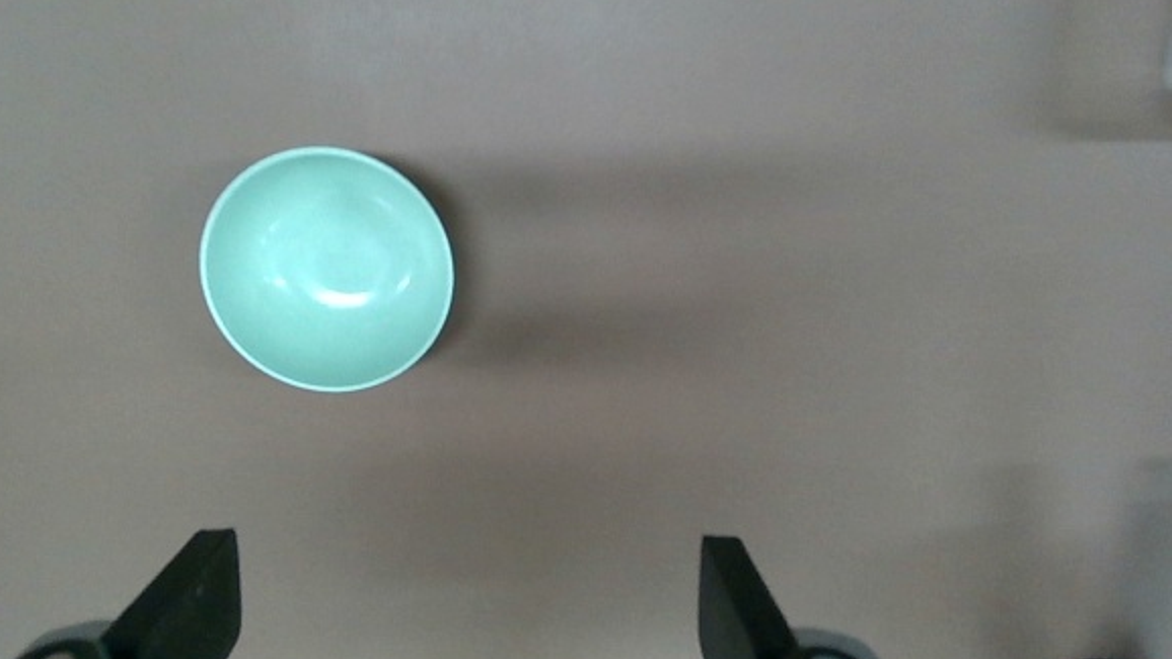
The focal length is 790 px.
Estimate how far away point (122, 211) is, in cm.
46.9
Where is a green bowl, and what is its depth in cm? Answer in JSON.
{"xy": [327, 274], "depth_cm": 47.2}
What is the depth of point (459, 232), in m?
0.470
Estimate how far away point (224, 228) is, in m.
0.435
